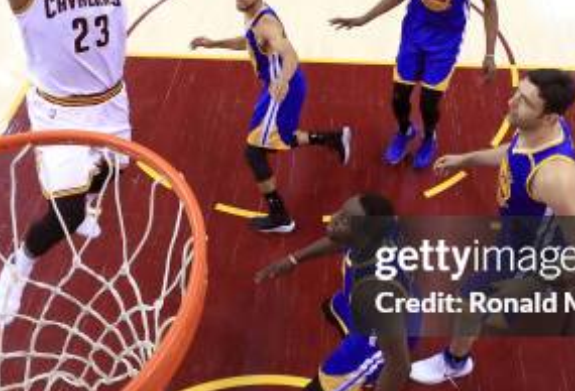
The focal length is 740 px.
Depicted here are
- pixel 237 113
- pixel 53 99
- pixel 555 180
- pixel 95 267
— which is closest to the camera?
pixel 555 180

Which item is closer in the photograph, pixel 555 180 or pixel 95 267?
pixel 555 180

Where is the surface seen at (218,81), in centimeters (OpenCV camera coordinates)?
(-48, -80, 512)

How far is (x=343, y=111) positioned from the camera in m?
4.97

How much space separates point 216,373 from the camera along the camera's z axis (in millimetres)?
3475

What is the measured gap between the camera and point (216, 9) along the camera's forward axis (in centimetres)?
592

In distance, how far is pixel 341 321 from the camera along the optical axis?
279 centimetres

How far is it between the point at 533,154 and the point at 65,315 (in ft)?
7.52

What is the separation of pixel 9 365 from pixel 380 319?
196 cm

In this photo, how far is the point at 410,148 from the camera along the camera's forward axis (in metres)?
4.67

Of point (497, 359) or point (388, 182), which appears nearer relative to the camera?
point (497, 359)

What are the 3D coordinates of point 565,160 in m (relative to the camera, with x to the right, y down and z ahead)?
(1.01, -0.13, 2.77)

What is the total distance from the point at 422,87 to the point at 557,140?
158cm

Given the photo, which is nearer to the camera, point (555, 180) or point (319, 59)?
point (555, 180)

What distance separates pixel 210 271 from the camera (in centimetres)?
390

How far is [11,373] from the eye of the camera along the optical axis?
11.3ft

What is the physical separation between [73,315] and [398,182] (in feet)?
6.60

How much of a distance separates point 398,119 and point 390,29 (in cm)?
153

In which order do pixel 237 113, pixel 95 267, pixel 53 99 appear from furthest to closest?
1. pixel 237 113
2. pixel 95 267
3. pixel 53 99

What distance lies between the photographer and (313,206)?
4.30 metres

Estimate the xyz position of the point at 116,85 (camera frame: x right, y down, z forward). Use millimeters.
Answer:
(-793, -508, 3359)

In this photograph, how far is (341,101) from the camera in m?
5.06

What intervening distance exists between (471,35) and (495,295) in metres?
3.29
